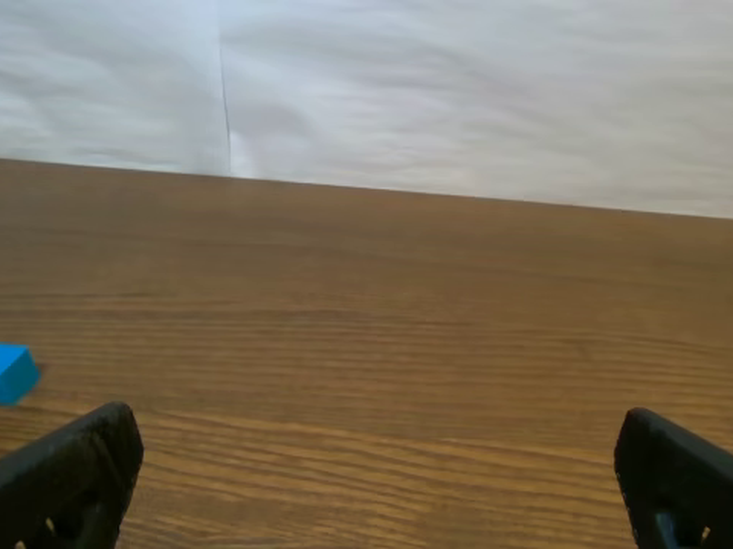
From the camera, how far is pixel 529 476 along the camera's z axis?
28.5cm

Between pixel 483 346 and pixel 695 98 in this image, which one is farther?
pixel 695 98

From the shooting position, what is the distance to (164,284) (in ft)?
1.442

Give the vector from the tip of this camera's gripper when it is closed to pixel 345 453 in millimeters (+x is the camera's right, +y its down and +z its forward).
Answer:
(-14, 75, 196)

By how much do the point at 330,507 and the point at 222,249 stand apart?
0.300 m

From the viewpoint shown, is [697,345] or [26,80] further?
[26,80]

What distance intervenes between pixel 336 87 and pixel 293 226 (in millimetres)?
174

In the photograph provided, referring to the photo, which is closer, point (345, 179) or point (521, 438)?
point (521, 438)

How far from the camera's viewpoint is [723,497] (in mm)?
68

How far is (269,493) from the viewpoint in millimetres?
270

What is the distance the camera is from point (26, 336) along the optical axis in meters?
0.374

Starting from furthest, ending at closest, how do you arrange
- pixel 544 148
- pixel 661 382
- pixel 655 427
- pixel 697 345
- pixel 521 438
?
pixel 544 148 → pixel 697 345 → pixel 661 382 → pixel 521 438 → pixel 655 427

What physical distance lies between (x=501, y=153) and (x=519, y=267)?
0.586 feet

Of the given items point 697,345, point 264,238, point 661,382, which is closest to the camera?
point 661,382

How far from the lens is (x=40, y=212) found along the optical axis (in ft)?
1.781

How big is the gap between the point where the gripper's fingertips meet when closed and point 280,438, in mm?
221

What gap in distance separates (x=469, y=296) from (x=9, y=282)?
0.398 metres

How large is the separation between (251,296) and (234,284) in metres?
0.026

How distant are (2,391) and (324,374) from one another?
202mm

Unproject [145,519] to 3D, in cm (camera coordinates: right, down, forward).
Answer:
(-11.2, 12.5, 25.4)

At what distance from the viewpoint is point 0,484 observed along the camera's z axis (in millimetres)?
69

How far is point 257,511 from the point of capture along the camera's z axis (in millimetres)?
260

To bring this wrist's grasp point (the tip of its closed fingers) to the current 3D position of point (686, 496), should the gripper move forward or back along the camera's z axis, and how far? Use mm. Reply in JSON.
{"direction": "back", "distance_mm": 24}

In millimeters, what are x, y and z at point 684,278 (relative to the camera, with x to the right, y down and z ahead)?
(312, 4, 482)

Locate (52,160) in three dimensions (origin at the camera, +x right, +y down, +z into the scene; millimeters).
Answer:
(-418, -152, 670)

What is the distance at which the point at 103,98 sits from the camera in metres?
0.617

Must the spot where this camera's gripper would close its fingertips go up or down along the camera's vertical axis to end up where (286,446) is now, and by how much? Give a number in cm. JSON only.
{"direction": "down", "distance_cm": 7.1}
